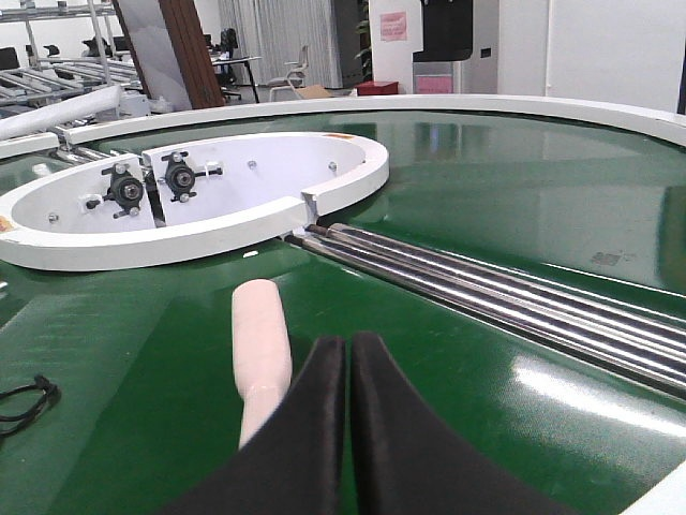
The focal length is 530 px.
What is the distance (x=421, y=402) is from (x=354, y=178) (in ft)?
2.266

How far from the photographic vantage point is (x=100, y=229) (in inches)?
39.73

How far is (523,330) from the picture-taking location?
44.5 centimetres

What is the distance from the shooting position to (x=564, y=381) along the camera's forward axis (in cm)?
37.4

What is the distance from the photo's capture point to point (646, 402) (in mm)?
347

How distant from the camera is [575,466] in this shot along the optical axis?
306 mm

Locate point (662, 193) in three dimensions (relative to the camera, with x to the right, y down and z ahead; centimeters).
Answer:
(42.4, -6.2, 71.2)

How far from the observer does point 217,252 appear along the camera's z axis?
0.638m

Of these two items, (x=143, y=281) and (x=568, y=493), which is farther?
(x=143, y=281)

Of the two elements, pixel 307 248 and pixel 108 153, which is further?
pixel 108 153

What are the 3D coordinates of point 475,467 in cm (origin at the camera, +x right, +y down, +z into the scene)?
(1.8, 3.1, 7.3)

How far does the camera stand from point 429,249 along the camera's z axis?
619 millimetres

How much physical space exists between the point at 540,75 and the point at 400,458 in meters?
3.737

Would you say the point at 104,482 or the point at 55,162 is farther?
the point at 55,162

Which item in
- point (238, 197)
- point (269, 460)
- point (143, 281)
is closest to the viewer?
point (269, 460)

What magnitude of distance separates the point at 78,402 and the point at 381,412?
1.305ft

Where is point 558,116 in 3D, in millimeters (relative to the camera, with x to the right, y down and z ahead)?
(497, -288, 1235)

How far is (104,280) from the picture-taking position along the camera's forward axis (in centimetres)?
60.9

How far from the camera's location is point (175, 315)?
522mm

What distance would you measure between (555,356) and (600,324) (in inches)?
2.74

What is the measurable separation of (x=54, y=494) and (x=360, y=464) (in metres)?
0.324

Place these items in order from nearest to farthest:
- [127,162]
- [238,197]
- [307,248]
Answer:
[307,248], [127,162], [238,197]

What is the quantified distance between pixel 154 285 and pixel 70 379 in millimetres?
159
